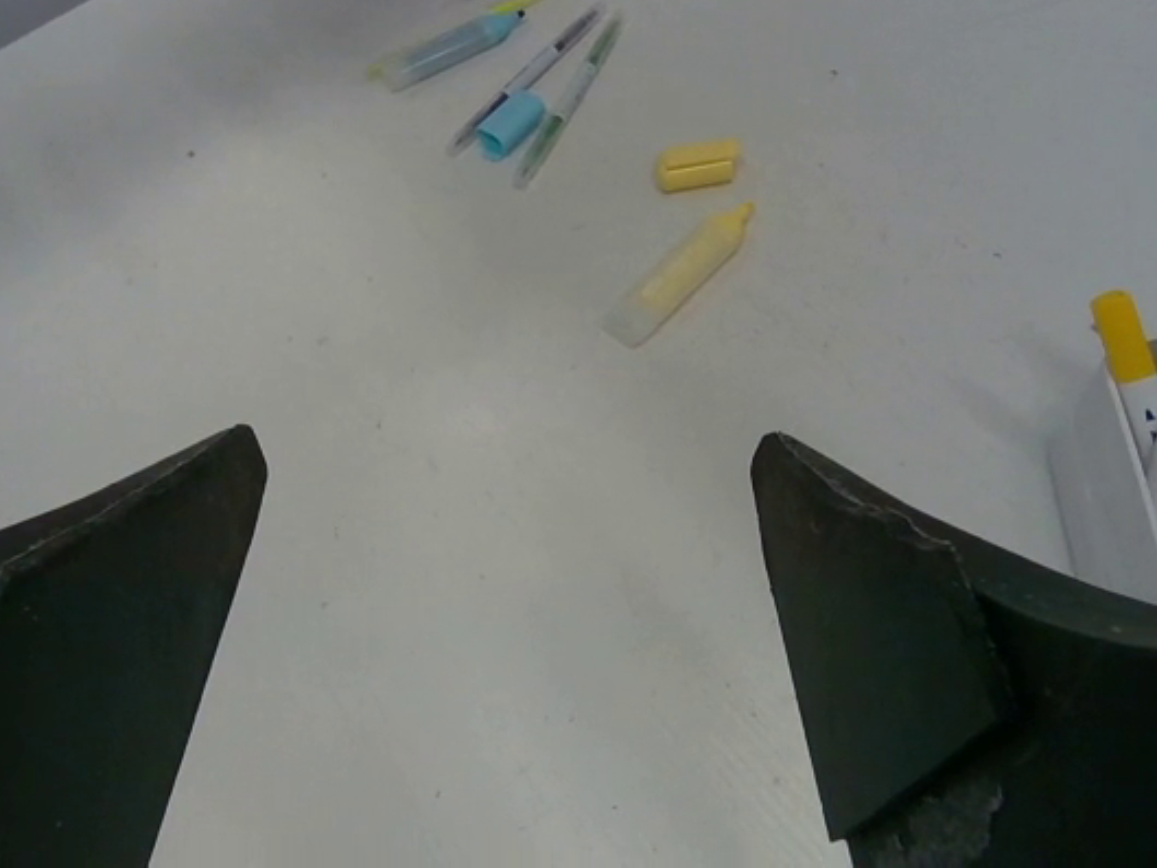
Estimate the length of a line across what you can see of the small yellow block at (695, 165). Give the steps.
Actual size ≈ 4.3 cm
Edges: (657, 172), (737, 159)
Size in the image = √((737 − 657)² + (172 − 159)²) = 81 px
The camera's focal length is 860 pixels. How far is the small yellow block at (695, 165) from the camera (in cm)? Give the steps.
Depth = focal length × actual size ÷ size in the image = 860 × 4.3 ÷ 81 = 45.7 cm
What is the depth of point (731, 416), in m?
0.392
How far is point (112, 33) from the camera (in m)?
0.662
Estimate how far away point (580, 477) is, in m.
0.389
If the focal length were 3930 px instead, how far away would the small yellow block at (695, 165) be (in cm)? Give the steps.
Depth = focal length × actual size ÷ size in the image = 3930 × 4.3 ÷ 81 = 208.6 cm
